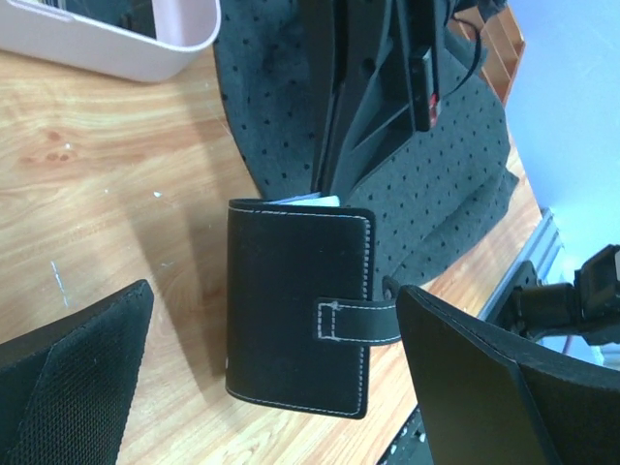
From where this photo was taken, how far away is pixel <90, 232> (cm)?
About 19.9cm.

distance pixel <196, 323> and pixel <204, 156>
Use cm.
About 10.3cm.

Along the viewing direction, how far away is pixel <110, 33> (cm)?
About 18.5cm.

